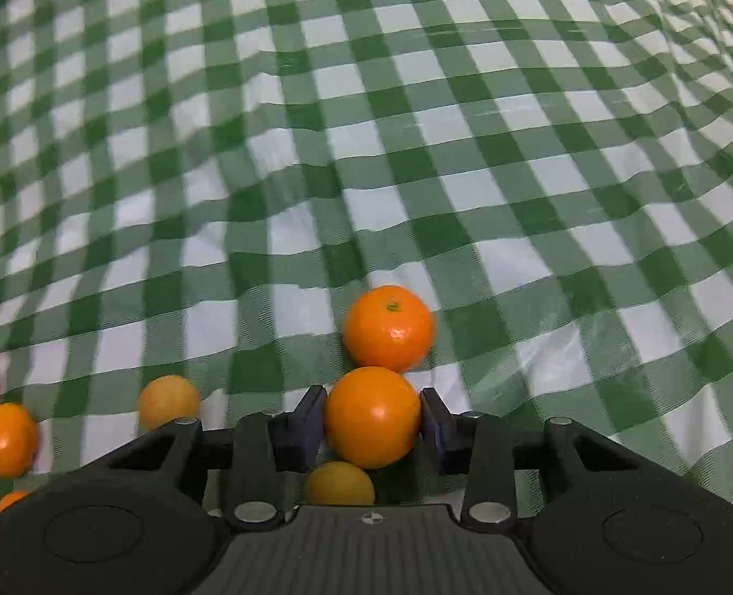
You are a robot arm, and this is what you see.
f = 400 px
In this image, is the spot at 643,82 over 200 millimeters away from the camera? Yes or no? yes
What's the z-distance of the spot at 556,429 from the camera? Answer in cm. 8.4 centimeters
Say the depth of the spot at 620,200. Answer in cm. 20.4 centimeters
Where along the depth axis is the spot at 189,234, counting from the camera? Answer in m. 0.233 meters
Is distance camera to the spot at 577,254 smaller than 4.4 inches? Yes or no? no
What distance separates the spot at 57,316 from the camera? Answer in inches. 8.0 inches
